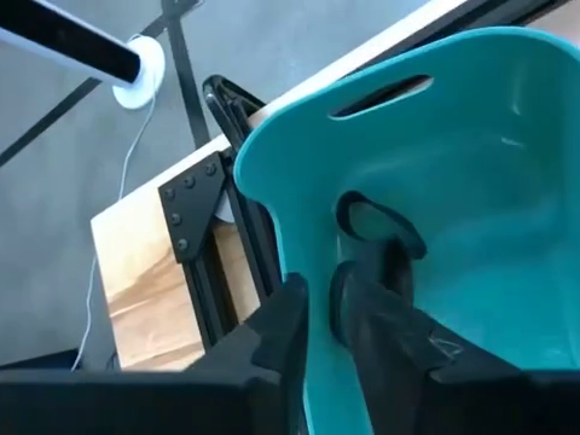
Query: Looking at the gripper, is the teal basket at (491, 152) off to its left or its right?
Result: right
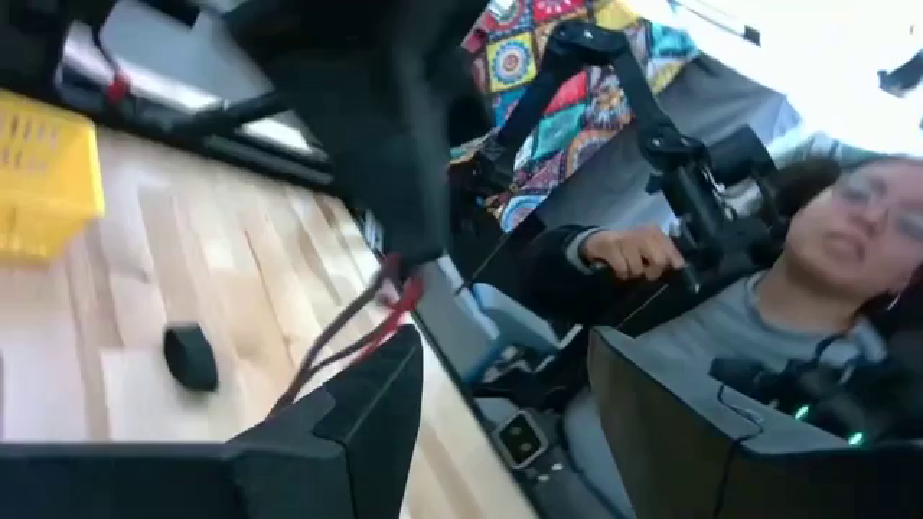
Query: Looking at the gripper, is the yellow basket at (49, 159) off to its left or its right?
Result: left
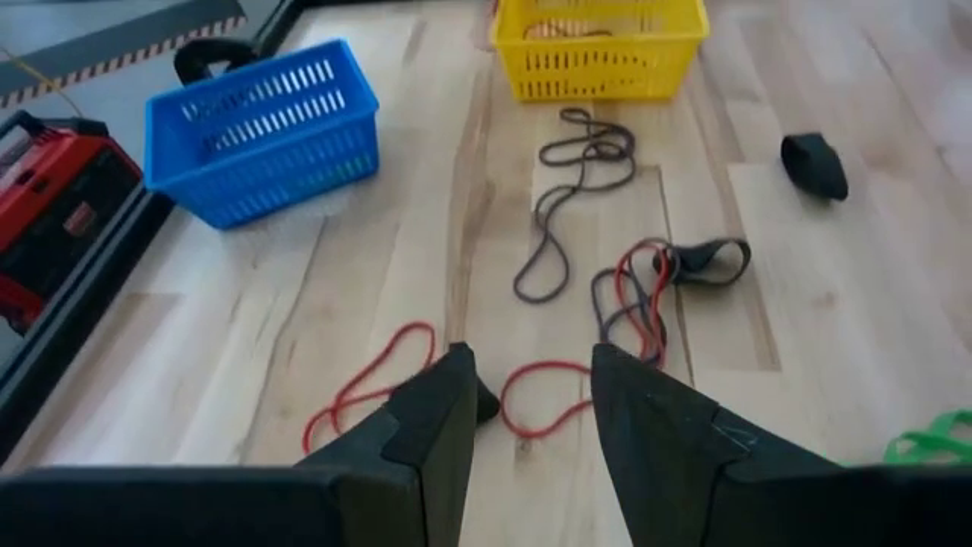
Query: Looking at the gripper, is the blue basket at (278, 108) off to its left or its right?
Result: left
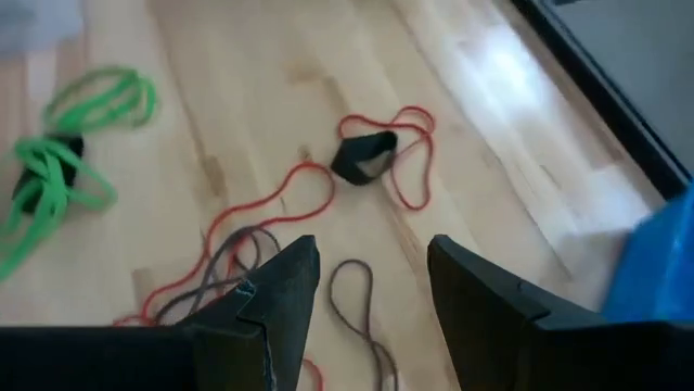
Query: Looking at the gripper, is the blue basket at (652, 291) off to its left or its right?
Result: right
